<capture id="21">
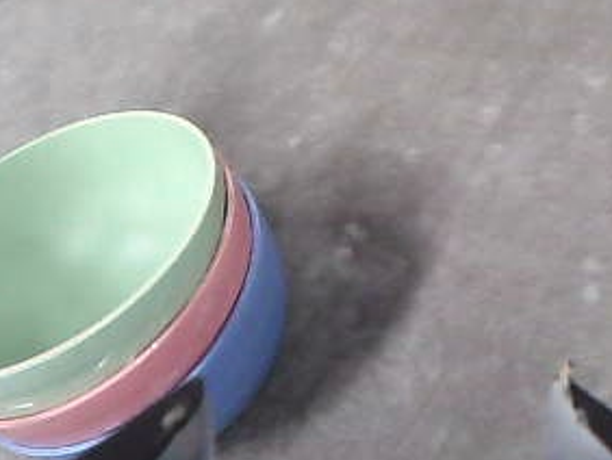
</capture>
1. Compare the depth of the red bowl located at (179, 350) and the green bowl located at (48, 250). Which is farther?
green bowl
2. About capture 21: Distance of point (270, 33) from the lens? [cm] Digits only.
61.3
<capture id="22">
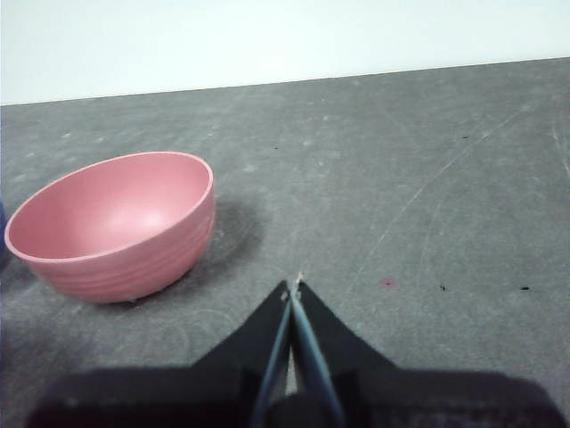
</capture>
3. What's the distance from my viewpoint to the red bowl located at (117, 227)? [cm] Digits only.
36.4
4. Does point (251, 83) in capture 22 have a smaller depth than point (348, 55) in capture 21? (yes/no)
No
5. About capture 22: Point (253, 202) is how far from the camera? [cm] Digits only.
41.3
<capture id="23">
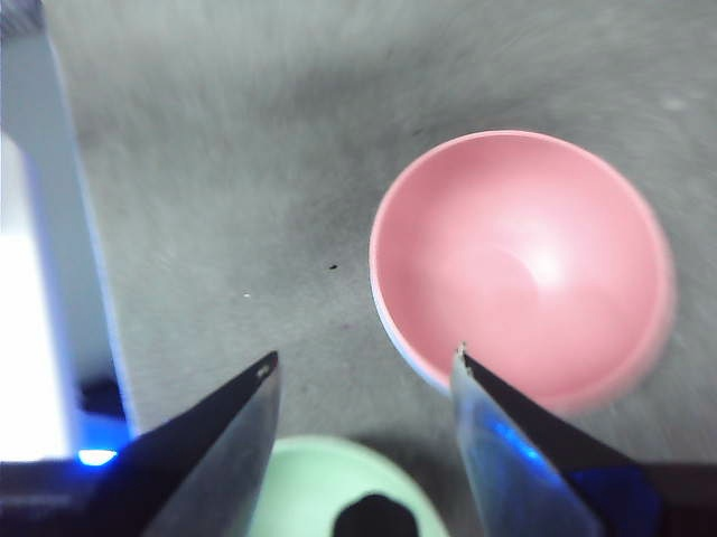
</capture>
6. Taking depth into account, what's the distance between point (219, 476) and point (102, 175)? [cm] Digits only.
35.5
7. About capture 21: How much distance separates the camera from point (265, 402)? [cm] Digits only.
44.6
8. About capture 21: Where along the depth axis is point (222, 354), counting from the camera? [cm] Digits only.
38.9
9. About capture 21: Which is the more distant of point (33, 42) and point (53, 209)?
point (33, 42)
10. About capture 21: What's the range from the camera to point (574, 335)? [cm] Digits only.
38.7
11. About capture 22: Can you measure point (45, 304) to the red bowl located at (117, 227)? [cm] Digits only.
8.3
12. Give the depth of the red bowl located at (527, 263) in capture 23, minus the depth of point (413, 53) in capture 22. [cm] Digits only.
-37.7
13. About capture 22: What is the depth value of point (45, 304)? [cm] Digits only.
32.4
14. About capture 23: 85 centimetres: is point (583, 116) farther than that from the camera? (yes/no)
No
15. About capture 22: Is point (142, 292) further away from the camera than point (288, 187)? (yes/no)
No
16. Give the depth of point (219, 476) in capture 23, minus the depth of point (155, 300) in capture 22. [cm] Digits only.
-24.1
